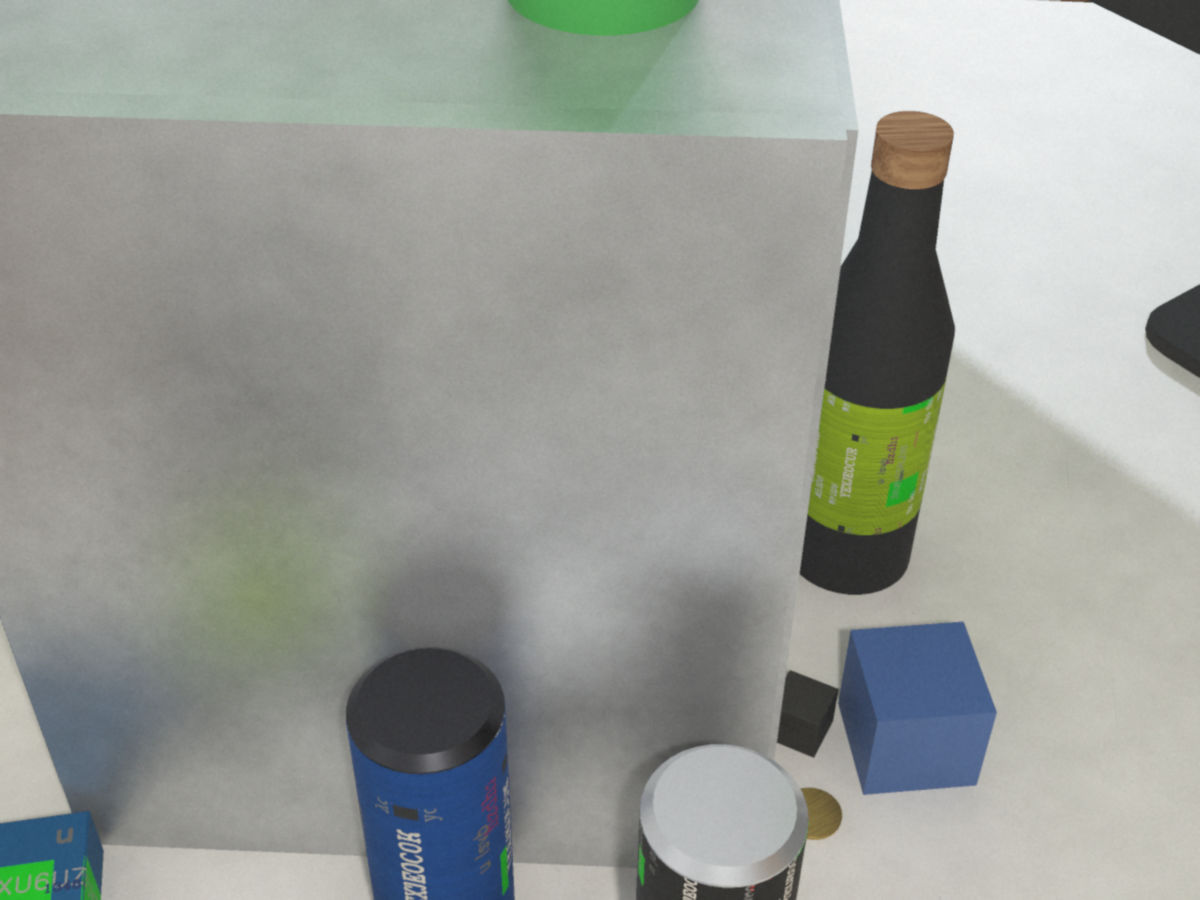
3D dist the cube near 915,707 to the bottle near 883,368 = 5 inches
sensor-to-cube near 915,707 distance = 25 inches
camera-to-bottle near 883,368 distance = 26 inches
